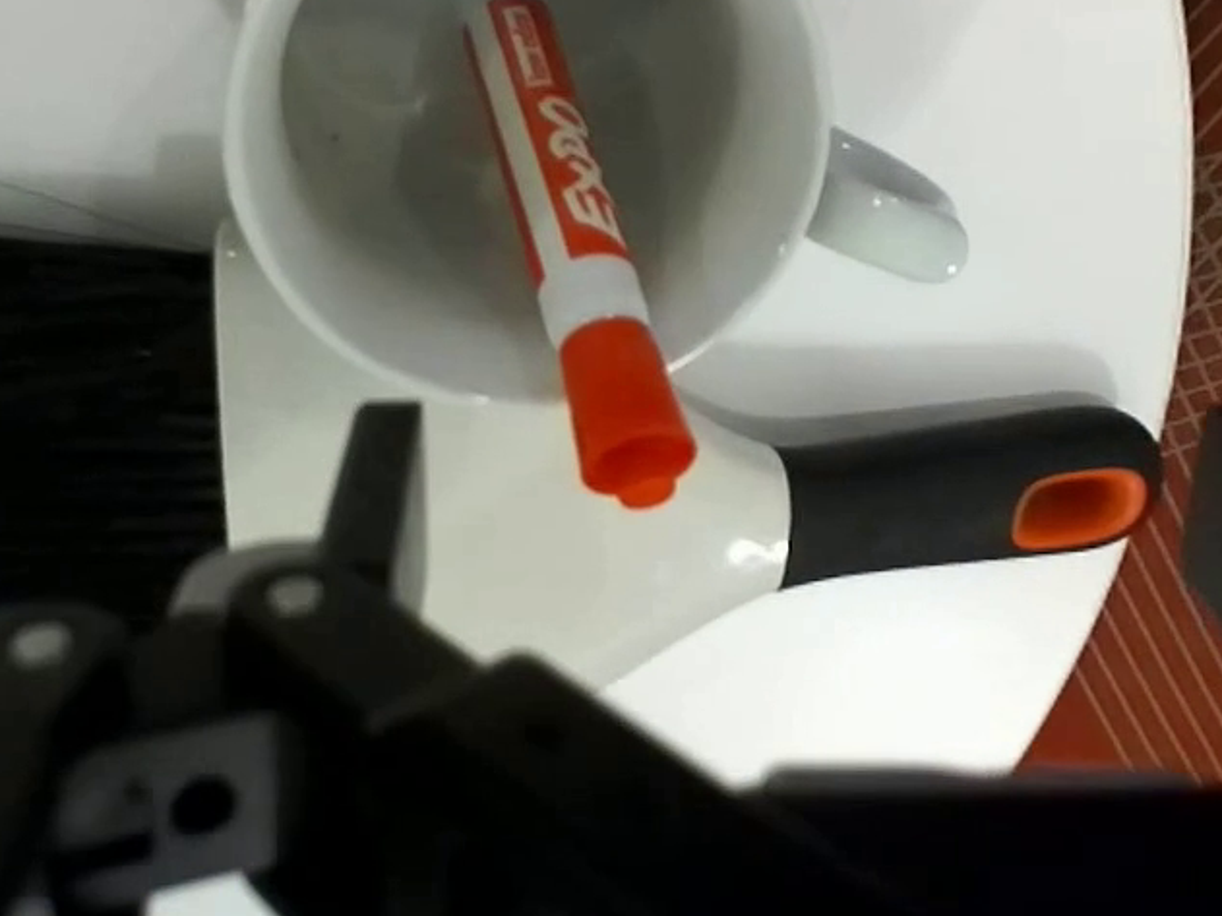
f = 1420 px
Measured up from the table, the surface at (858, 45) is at 0 mm.
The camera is 293 mm above the table.
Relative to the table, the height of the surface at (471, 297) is 43 mm.
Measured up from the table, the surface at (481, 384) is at 69 mm.
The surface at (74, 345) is 18 mm above the table.
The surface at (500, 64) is 36 mm above the table.
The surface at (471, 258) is 32 mm above the table.
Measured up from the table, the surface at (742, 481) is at 16 mm.
